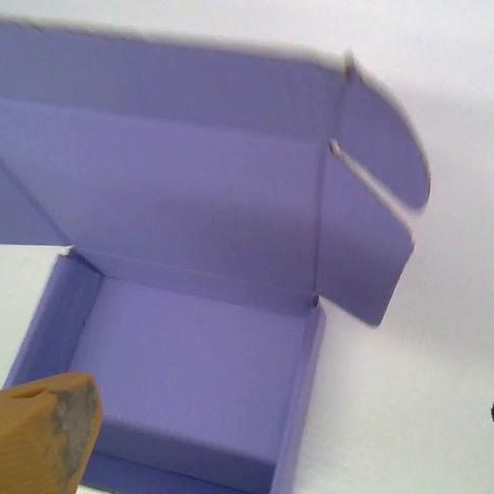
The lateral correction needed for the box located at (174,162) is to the left.
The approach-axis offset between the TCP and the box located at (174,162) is 6.9 cm.
